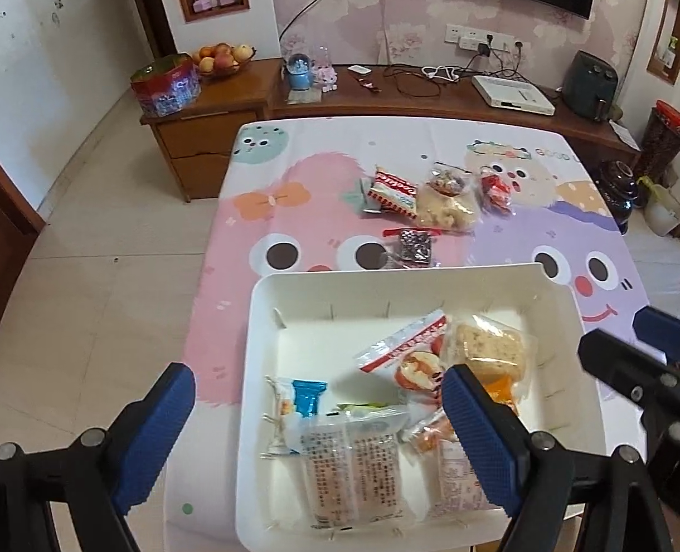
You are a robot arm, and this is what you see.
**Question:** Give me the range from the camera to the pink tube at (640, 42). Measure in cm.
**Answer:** This image doesn't seem to have a pink tube in it.

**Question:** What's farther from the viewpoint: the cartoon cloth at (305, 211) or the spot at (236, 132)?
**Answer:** The spot at (236, 132)

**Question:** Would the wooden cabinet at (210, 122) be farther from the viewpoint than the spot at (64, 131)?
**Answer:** No

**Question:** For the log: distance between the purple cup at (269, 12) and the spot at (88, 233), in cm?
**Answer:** I can't find the purple cup in this picture.

